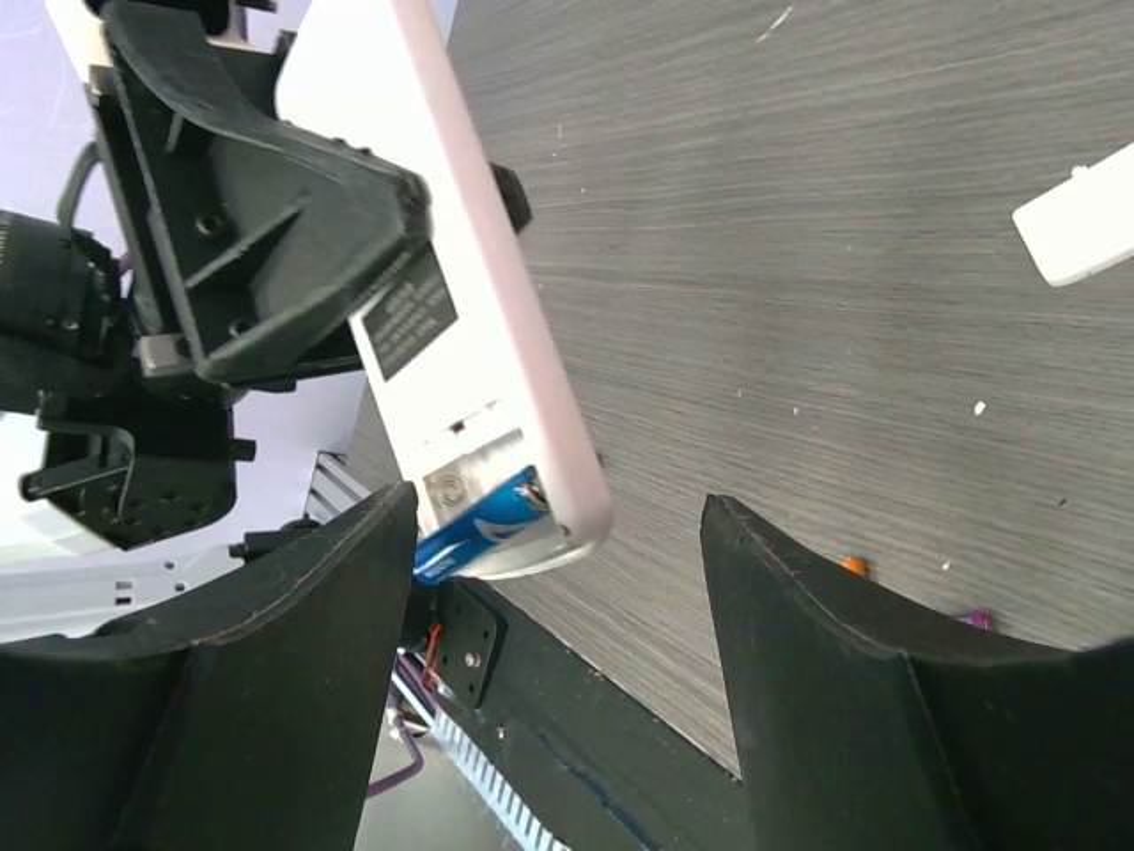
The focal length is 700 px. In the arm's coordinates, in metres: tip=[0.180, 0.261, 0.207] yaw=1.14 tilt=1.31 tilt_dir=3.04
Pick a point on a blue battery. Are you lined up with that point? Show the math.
Blue battery: pixel (514, 506)
Where the gripper would land, going straight down: (556, 508)
Offset right in the picture ≈ 0.008 m (measured in the arm's xy plane; from this camera angle, the point appears left of the landing spot)
Offset up in the picture ≈ -0.002 m
Picture right, in the arm's axes = (cos(yaw), sin(yaw)) = (cos(1.14), sin(1.14)) = (0.418, 0.909)
Picture up, in the arm's axes = (-sin(yaw), cos(yaw)) = (-0.909, 0.418)
Move = offset right · picture right + offset up · picture up = 0.008 · (0.418, 0.909) + (-0.002) · (-0.909, 0.418) = (0.005, 0.006) m
Goal = tip + move = (0.180, 0.261) + (0.005, 0.006) = (0.185, 0.267) m
Length of the move = √(0.005² + 0.006²) = 0.008 m
Lined up (within 0.02 m)? 0.008 < 0.02, so yes
